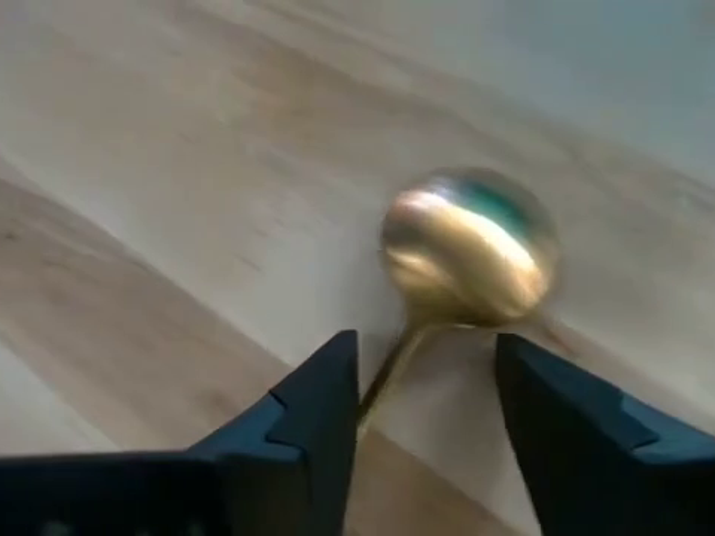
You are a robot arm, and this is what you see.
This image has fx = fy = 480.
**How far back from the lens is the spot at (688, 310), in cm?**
9.8 cm

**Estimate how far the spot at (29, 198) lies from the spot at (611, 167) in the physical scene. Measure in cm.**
16.2 cm

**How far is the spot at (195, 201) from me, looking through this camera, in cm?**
13.5 cm

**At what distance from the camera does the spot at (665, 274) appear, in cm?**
10.0 cm

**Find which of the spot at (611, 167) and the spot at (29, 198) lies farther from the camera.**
the spot at (29, 198)

